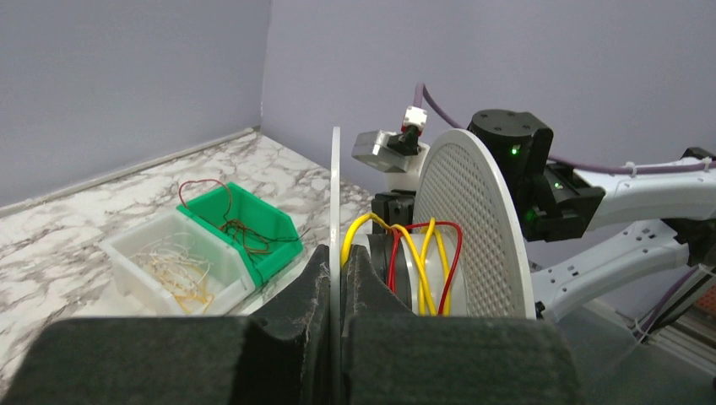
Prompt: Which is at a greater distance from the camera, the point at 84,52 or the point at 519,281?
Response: point at 84,52

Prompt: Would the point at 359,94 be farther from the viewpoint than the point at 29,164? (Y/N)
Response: Y

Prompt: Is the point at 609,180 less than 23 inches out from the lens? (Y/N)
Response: Y

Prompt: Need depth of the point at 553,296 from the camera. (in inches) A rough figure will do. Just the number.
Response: 19

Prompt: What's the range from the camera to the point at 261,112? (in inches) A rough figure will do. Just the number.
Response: 41

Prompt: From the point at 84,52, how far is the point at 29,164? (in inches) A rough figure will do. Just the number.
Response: 8

